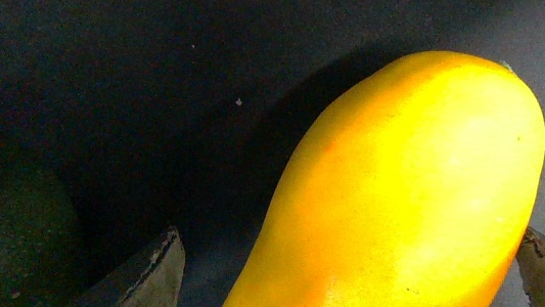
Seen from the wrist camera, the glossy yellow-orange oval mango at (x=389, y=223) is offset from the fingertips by 0.9 cm right.
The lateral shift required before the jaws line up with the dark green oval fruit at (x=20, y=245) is 7.7 cm left.
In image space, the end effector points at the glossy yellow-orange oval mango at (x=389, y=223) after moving up.
